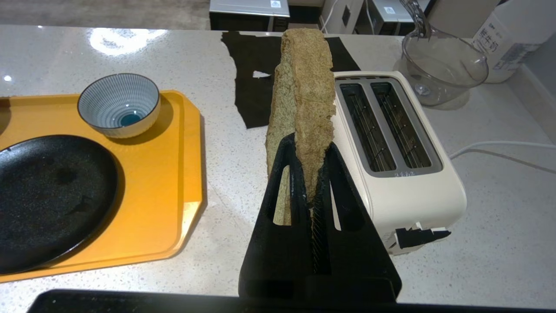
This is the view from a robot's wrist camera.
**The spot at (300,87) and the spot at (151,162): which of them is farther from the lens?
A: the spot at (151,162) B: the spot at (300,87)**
A: the spot at (151,162)

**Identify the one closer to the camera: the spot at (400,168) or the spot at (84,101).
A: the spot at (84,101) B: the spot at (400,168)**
B: the spot at (400,168)

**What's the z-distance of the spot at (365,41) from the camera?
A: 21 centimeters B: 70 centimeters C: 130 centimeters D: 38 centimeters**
B: 70 centimeters

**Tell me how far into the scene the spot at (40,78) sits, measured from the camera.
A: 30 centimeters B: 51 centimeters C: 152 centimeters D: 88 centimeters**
B: 51 centimeters

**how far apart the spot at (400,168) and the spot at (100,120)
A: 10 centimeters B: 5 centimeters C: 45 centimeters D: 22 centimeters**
C: 45 centimeters

